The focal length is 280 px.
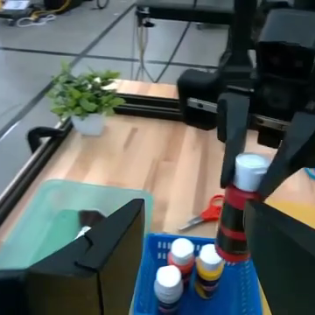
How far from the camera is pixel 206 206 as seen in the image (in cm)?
51.6

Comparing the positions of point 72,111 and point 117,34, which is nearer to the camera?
point 72,111

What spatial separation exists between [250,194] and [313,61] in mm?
112

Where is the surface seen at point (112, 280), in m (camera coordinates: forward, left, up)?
(0.065, 0.010, -0.028)

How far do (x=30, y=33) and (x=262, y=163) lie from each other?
4225mm

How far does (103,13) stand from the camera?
4.38m

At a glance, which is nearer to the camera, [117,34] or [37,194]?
[37,194]

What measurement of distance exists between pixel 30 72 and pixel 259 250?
3217 millimetres

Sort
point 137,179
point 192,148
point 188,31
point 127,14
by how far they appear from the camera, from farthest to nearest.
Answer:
1. point 127,14
2. point 188,31
3. point 192,148
4. point 137,179

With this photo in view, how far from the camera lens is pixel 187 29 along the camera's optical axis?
11.990 ft

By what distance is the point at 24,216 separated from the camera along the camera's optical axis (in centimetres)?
43.1

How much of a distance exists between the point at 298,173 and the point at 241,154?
1.387 feet

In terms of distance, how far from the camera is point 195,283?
39.2cm

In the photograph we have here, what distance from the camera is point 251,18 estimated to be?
0.53 meters

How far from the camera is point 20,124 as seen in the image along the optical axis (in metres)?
2.24

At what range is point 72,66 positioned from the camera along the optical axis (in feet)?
9.85

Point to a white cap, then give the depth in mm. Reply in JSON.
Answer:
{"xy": [251, 168], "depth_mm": 209}

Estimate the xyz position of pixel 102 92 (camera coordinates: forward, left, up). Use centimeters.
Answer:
(60.2, 11.4, 13.7)
